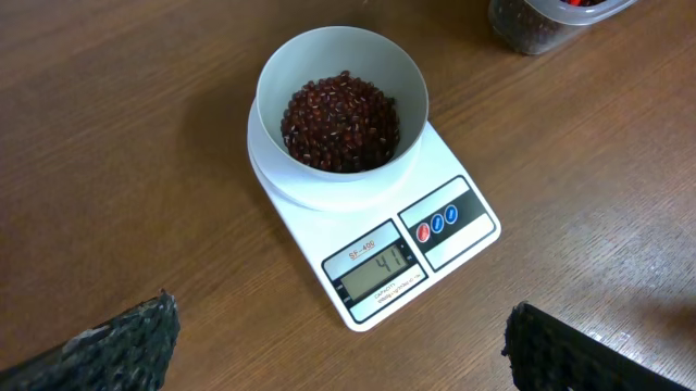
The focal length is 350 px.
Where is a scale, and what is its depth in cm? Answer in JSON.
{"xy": [315, 235], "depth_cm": 27.7}
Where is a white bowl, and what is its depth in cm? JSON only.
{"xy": [325, 54], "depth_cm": 27.9}
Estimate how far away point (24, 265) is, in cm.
27.9
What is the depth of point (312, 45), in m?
0.267
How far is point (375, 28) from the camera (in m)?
0.373
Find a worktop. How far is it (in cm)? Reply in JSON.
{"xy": [129, 163], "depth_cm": 31.1}
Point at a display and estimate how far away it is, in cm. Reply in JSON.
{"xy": [374, 264], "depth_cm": 27.7}
